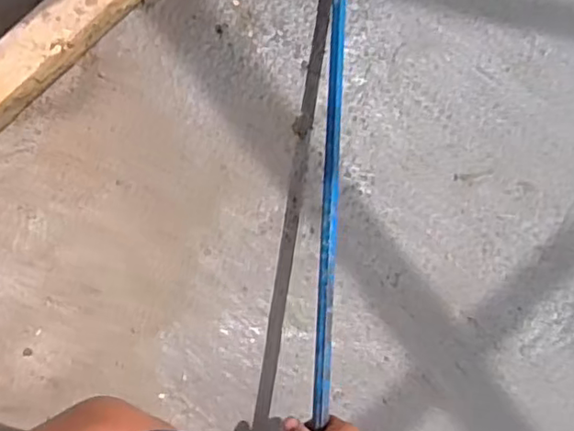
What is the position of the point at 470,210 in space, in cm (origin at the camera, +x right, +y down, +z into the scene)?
(23.0, -0.6, 76.7)

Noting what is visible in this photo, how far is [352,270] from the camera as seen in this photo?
0.724m

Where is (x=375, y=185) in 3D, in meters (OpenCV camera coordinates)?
(0.107, -0.037, 0.740)

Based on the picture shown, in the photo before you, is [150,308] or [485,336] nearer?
[150,308]

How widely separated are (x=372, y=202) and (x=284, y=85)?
0.583 feet

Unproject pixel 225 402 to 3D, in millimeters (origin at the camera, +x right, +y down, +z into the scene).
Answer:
(-70, 211, 663)

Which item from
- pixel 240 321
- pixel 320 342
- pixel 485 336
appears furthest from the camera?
pixel 485 336

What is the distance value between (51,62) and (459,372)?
591 mm

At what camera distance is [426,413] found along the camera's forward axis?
0.725 metres

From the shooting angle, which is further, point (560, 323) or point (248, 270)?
point (560, 323)

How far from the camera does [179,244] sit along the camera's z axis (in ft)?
2.199

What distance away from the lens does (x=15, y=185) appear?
0.623 m

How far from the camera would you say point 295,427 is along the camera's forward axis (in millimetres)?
585

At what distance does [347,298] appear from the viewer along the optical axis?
717 millimetres

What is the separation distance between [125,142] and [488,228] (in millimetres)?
460

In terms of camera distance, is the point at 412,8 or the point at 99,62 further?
the point at 412,8

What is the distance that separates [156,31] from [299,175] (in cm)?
23.8

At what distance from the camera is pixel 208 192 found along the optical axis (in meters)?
0.687

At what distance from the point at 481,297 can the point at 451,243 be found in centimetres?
7.8

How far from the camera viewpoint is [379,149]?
2.453ft

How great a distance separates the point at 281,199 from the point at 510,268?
1.009ft

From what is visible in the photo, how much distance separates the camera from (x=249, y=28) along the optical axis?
0.716 meters

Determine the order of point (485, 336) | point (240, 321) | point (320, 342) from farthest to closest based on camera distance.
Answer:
point (485, 336) → point (240, 321) → point (320, 342)
